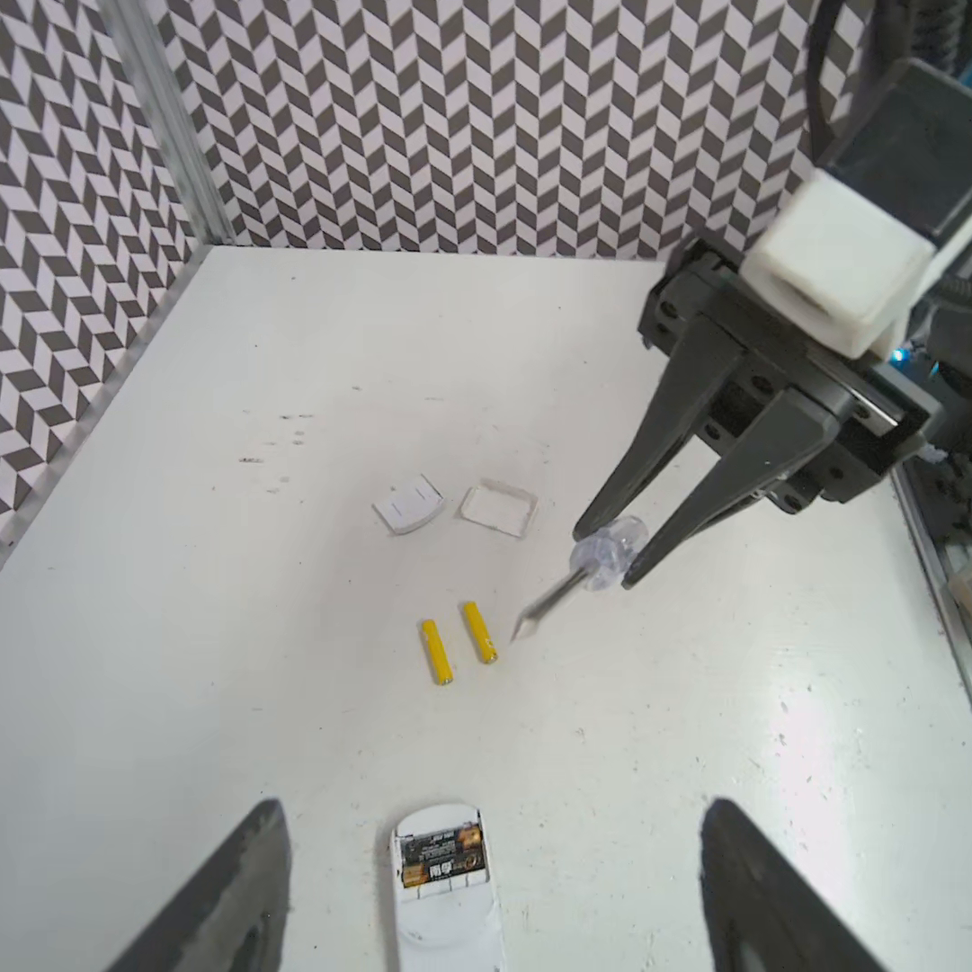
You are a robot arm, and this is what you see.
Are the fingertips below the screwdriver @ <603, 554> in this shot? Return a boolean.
true
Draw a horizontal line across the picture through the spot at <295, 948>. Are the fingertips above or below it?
above
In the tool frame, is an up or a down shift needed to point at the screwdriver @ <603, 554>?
down
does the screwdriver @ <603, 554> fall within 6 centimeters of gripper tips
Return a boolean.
false
